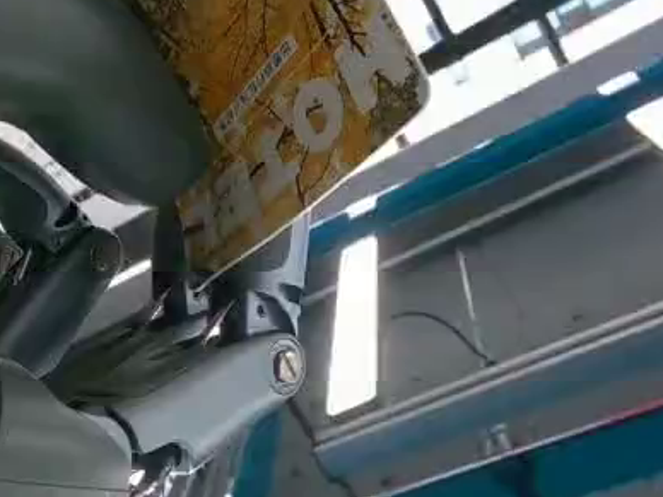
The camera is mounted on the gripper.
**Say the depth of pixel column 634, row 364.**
Roughly 228.6 centimetres from the viewpoint.

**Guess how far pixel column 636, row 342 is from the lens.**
That's 223.6 centimetres.

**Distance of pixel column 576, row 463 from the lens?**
Around 217.7 centimetres.

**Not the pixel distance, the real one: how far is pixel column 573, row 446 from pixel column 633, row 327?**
About 38.1 centimetres.

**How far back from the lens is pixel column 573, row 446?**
It's about 216.0 centimetres away.

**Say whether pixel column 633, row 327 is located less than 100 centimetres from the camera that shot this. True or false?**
False.

